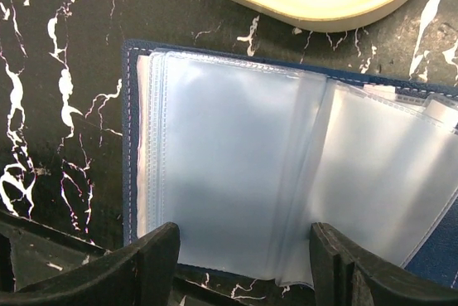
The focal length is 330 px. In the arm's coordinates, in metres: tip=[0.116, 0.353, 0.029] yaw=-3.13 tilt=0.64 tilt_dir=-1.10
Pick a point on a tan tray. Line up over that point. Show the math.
Tan tray: at (325, 11)
Spot straight below the gripper: (245, 227)
Gap right in the picture ≈ 0.035 m
Gap up in the picture ≈ 0.083 m
Picture right, in the arm's axes = (cos(yaw), sin(yaw)) = (cos(-3.13), sin(-3.13)) = (-1.000, -0.012)
Picture up, in the arm's axes = (-sin(yaw), cos(yaw)) = (0.012, -1.000)
Move = gap right * picture right + gap up * picture up = 0.035 * (-1.000, -0.012) + 0.083 * (0.012, -1.000) = (-0.034, -0.083) m
Target = tip + move = (0.116, 0.353) + (-0.034, -0.083) = (0.082, 0.270) m
Length of the move = sqrt((-0.034)^2 + (-0.083)^2) = 0.090 m
Lined up to begin with (within 0.02 m)? 0.090 >= 0.02, so no
